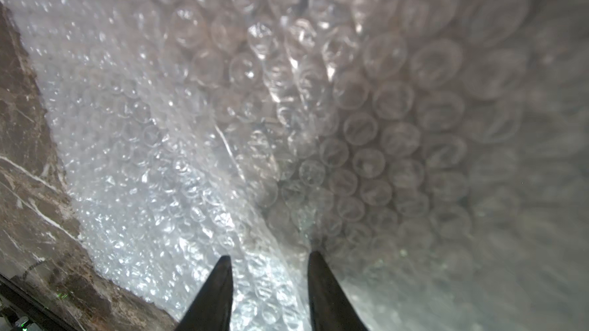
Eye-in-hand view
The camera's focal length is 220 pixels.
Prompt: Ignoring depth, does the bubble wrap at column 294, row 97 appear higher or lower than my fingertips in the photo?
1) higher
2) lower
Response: 1

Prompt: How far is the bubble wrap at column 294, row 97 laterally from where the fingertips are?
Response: right by 0.8 cm

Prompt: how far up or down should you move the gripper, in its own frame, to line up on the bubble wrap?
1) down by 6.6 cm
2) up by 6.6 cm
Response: 2

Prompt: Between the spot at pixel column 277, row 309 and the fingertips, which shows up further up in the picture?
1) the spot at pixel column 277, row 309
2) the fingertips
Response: 2

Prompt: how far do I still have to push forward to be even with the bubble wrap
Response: 1.1 cm

